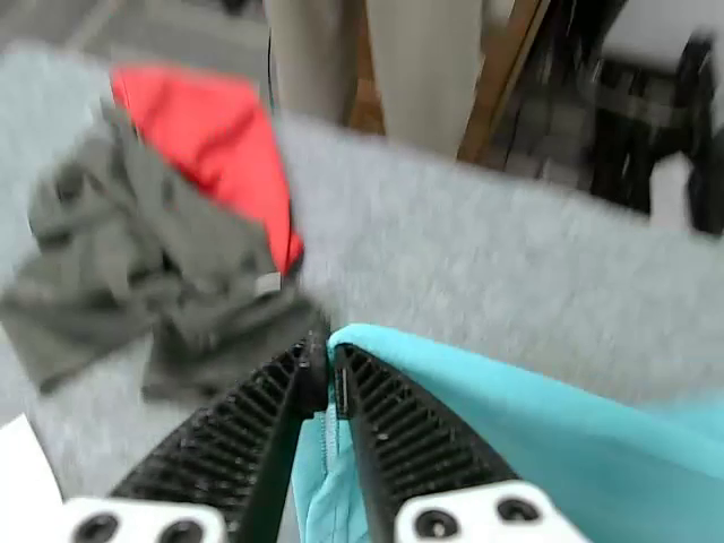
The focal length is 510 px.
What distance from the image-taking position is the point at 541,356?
1.292ft

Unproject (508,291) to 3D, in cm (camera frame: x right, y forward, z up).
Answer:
(13.1, 41.9, -2.0)

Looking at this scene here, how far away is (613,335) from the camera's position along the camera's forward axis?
0.41 metres

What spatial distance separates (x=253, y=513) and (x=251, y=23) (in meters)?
1.82

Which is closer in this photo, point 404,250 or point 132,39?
point 404,250

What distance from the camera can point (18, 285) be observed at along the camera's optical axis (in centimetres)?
38.6

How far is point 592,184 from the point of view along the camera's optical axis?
47.31 inches

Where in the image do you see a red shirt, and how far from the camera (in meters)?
[215,146], 0.449 meters

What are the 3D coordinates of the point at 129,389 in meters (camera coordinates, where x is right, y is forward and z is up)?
(-0.156, 0.368, -0.088)

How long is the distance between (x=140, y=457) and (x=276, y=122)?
314 millimetres

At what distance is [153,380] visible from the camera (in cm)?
35.8

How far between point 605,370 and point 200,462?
37.7 cm

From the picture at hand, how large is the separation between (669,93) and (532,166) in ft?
1.26

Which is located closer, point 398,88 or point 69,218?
point 69,218

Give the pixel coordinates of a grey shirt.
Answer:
(126, 259)

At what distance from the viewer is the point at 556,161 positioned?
1.29 metres

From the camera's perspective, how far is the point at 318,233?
1.434 ft

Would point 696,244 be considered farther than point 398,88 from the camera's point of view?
No

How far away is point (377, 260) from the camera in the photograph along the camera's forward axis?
0.43 m
